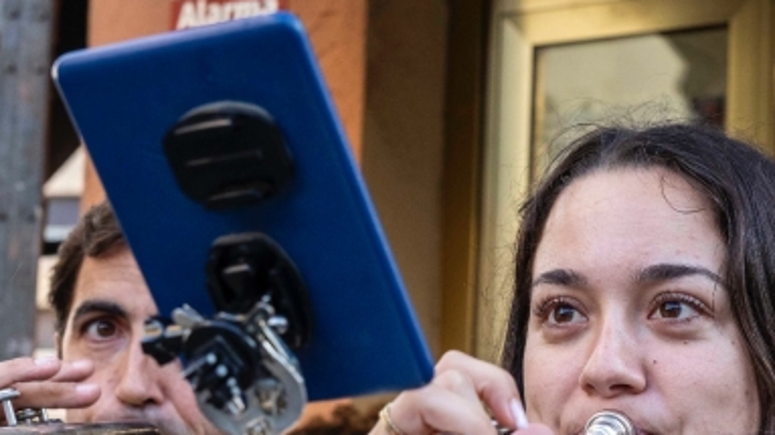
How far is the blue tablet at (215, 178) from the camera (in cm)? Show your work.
Endpoints: (171, 33), (315, 399)
True size ≈ 30.6 cm
Size in pixels = sqrt((315 - 171)^2 + (399 - 33)^2) = 393 px
Focal length ≈ 1490 px
Distance = focal length * true size / size in pixels = 1490 * 30.6 / 393 = 116.0 cm
